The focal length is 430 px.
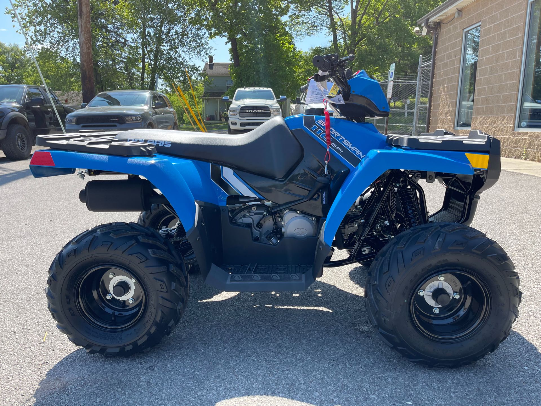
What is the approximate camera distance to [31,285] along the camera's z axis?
3664 mm

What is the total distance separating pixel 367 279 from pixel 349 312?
731 millimetres

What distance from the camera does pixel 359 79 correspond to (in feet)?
8.95

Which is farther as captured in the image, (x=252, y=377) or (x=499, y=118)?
(x=499, y=118)

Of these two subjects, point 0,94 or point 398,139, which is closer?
point 398,139

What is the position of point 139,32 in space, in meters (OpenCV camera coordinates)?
(-8.83, -11.45, 28.78)

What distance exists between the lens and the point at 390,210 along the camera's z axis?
2.88 meters

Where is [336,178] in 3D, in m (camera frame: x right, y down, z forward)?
(0.43, -0.16, 2.77)

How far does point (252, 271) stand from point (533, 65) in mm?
9813

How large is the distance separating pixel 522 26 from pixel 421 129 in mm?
6457

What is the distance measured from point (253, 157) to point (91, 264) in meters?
1.16

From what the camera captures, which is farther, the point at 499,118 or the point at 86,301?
the point at 499,118

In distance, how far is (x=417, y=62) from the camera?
40094 mm

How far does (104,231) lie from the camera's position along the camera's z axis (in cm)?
256

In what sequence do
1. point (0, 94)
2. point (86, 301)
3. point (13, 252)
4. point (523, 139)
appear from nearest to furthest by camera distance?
point (86, 301), point (13, 252), point (523, 139), point (0, 94)

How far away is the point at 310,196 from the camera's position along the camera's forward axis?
2.75 m

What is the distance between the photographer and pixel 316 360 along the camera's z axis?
253cm

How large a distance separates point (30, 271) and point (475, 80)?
11.9m

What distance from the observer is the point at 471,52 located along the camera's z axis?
12.6 meters

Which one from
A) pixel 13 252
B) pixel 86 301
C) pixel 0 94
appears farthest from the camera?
pixel 0 94

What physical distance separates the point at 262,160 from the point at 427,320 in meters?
1.36

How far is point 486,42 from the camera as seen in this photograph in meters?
11.3

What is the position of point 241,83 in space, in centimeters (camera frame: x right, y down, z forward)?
(-201, -839, 3005)
